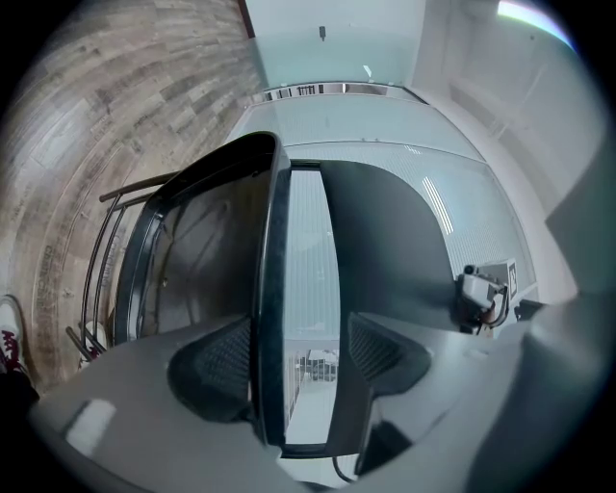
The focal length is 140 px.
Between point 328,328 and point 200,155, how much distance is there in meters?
1.191

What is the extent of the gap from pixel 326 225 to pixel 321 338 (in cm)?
39.7

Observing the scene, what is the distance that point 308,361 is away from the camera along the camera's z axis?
406 millimetres

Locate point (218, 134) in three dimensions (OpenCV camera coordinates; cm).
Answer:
(-69.2, -85.4, 86.5)

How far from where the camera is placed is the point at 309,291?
0.476m

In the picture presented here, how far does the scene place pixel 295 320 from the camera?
1.474 feet

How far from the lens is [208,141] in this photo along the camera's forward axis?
780mm

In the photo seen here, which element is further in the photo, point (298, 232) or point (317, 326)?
point (298, 232)

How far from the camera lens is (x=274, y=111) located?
107.5 centimetres

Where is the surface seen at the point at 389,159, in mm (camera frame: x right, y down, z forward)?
(441, -450, 648)

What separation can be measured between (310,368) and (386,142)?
1178mm

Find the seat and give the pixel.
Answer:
[271,288]

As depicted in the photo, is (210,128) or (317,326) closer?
(317,326)

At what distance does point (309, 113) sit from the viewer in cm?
94.9

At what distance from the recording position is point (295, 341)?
429 mm

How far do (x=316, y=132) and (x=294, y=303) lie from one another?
100.5cm

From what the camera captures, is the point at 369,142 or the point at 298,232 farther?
the point at 369,142

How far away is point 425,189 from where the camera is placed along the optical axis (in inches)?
21.90
